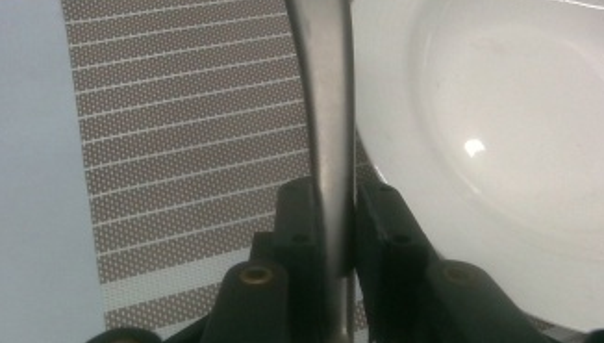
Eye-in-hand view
- Give me the depth of the plate at (541, 104). Tell me briefly.
- Close to 20.6 cm.
- How far back from the lens is the grey metal utensil at (321, 104)? Answer in a sentence.
- That's 9.4 cm.
- How far does the camera sit from pixel (262, 264)? Answer in a sentence.
- Its depth is about 7.4 cm.
- Is pixel (456, 273) out past 10 cm from the camera? Answer yes or no.
- No.
